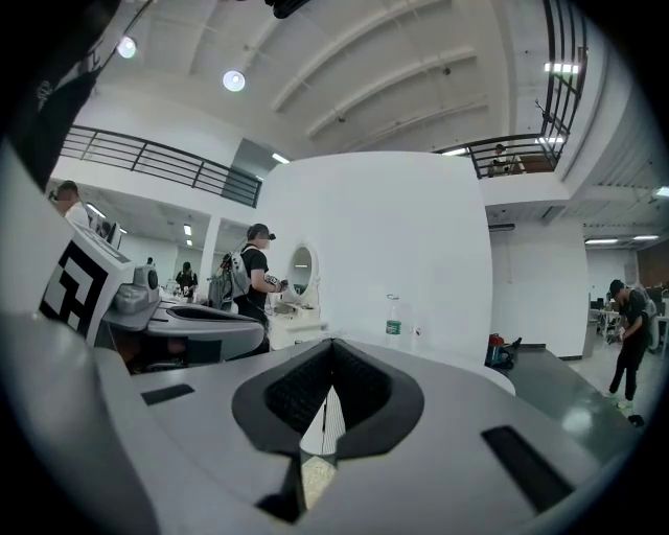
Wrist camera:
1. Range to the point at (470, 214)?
0.779 meters
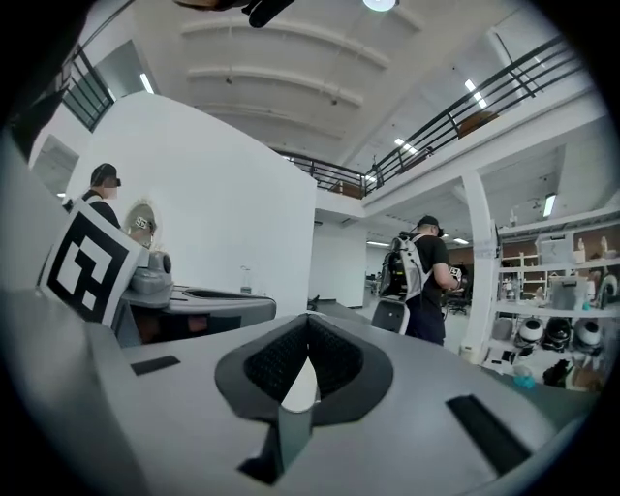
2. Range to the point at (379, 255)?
5.402 meters
